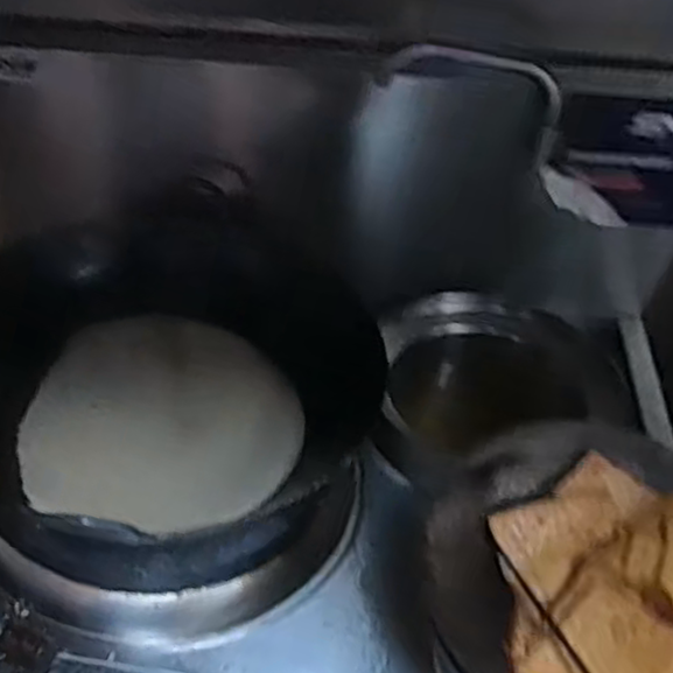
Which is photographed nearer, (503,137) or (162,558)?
(162,558)

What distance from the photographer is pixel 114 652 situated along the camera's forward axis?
2.617 feet

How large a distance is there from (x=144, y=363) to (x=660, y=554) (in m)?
0.551

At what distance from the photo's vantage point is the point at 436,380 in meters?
1.202

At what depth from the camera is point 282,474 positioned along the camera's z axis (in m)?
0.853

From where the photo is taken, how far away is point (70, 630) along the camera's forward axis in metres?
0.794

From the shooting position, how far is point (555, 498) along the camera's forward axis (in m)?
0.814

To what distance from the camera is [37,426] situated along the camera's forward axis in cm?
85.4

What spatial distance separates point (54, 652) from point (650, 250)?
3.134 feet

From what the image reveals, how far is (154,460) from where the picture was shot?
84.6cm

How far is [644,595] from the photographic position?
0.703 m

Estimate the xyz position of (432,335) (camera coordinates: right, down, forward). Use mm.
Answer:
(117, 4, 1141)

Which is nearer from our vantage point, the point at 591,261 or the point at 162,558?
the point at 162,558

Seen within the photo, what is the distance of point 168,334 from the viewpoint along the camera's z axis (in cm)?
97.0

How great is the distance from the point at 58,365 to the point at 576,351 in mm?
645

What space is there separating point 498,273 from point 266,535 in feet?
2.397

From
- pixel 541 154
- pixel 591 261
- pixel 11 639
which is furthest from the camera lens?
pixel 591 261

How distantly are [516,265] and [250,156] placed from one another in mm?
595

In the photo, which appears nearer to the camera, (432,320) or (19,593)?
(19,593)

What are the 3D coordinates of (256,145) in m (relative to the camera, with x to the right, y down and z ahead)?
(-0.167, -0.366, 1.706)

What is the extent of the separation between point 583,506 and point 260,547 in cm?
30.4

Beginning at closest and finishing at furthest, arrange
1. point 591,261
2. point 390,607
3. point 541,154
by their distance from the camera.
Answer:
point 390,607 → point 541,154 → point 591,261

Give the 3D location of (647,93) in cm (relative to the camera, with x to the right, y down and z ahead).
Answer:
(33.1, -25.7, 105.7)
